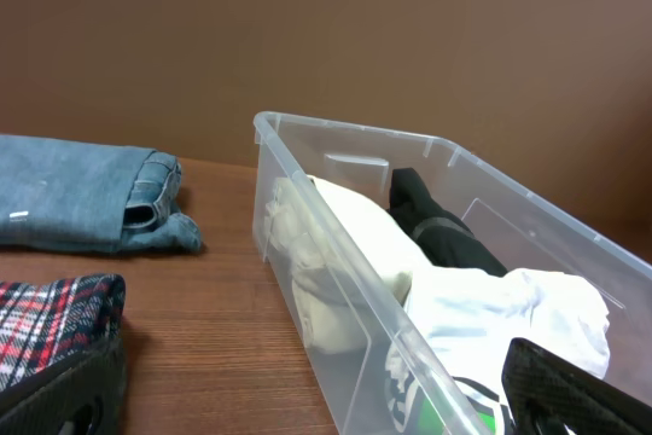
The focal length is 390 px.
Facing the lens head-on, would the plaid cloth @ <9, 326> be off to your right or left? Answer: Right
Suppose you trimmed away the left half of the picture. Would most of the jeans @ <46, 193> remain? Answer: No
